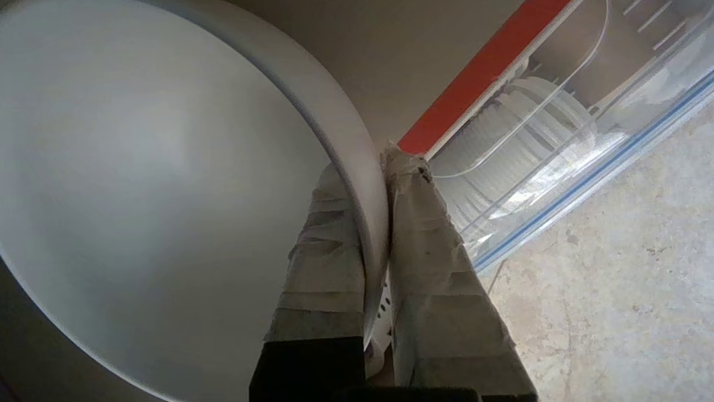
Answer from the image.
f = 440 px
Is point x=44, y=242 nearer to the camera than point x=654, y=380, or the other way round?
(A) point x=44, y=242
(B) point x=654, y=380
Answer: (A) point x=44, y=242
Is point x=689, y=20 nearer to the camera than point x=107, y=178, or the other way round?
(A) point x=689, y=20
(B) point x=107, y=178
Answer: (B) point x=107, y=178
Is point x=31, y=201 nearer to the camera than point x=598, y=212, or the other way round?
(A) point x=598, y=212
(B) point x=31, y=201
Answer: (B) point x=31, y=201
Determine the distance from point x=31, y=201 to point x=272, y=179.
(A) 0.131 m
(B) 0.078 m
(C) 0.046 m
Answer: (B) 0.078 m
